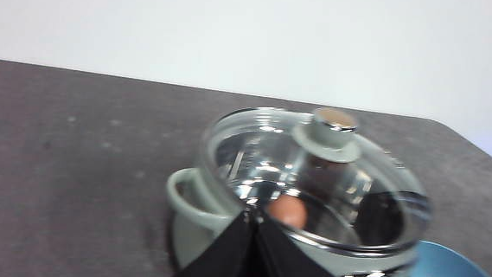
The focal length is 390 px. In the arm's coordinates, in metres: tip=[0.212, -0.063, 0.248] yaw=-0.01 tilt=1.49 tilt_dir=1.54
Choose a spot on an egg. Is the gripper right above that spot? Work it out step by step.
Egg: at (288, 212)
Spot straight below the gripper: below the image
Offset right in the image ~ 0.079 m
Offset up in the image ~ 0.228 m
Image right, in the arm's axes = (cos(yaw), sin(yaw)) = (cos(-0.01), sin(-0.01)) = (1.000, -0.010)
Image up, in the arm's axes = (-sin(yaw), cos(yaw)) = (0.010, 1.000)
Move = offset right * image right + offset up * image up = 0.079 * (1.000, -0.010) + 0.228 * (0.010, 1.000) = (0.081, 0.227) m
Goal = tip + move = (0.212, -0.063) + (0.081, 0.227) = (0.293, 0.164) m
Distance to move = sqrt(0.081**2 + 0.227**2) = 0.241 m
Lined up (within 0.02 m)? 0.241 >= 0.02, so no
